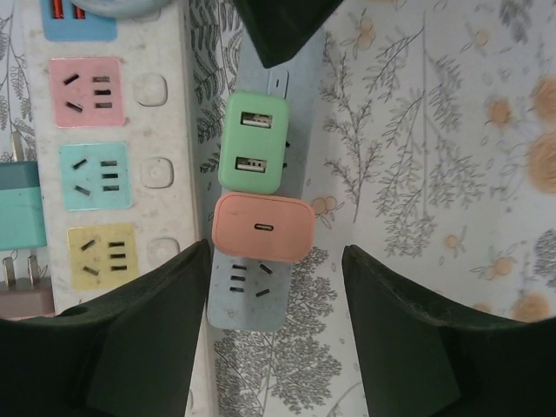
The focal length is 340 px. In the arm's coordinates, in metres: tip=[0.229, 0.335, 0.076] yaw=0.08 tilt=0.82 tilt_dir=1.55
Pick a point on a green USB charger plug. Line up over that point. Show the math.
Green USB charger plug: pixel (255, 123)
Where the gripper would land: (275, 251)
Gap right in the picture ≈ -0.009 m
Gap up in the picture ≈ 0.053 m
Picture right, in the arm's axes = (cos(yaw), sin(yaw)) = (cos(0.08), sin(0.08)) = (0.997, 0.080)
Picture up, in the arm's axes = (-sin(yaw), cos(yaw)) = (-0.080, 0.997)
Move = gap right · picture right + gap up · picture up = -0.009 · (0.997, 0.080) + 0.053 · (-0.080, 0.997) = (-0.013, 0.052) m
New position = tip + move = (0.229, 0.335) + (-0.013, 0.052) = (0.216, 0.387) m
Length of the move = √((-0.013)² + 0.052²) = 0.054 m
Lined up before moving (within 0.02 m)? 0.054 ≥ 0.02, so no
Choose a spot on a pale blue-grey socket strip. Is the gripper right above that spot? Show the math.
Pale blue-grey socket strip: pixel (255, 307)
Where the gripper would land: (275, 251)
Gap right in the picture ≈ -0.007 m
Gap up in the picture ≈ -0.039 m
Picture right, in the arm's axes = (cos(yaw), sin(yaw)) = (cos(0.08), sin(0.08)) = (0.997, 0.080)
Picture up, in the arm's axes = (-sin(yaw), cos(yaw)) = (-0.080, 0.997)
Move = gap right · picture right + gap up · picture up = -0.007 · (0.997, 0.080) + (-0.039) · (-0.080, 0.997) = (-0.004, -0.039) m
New position = tip + move = (0.229, 0.335) + (-0.004, -0.039) = (0.225, 0.296) m
Length of the move = √((-0.004)² + (-0.039)²) = 0.039 m
Lined up (within 0.02 m)? 0.039 ≥ 0.02, so no
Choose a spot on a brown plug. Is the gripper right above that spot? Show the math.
Brown plug: pixel (26, 297)
Where the gripper would land: (275, 251)
Gap right in the picture ≈ -0.130 m
Gap up in the picture ≈ -0.032 m
Picture right, in the arm's axes = (cos(yaw), sin(yaw)) = (cos(0.08), sin(0.08)) = (0.997, 0.080)
Picture up, in the arm's axes = (-sin(yaw), cos(yaw)) = (-0.080, 0.997)
Move = gap right · picture right + gap up · picture up = -0.130 · (0.997, 0.080) + (-0.032) · (-0.080, 0.997) = (-0.127, -0.042) m
New position = tip + move = (0.229, 0.335) + (-0.127, -0.042) = (0.102, 0.293) m
Length of the move = √((-0.127)² + (-0.042)²) = 0.134 m
Lined up (within 0.02 m)? 0.134 ≥ 0.02, so no
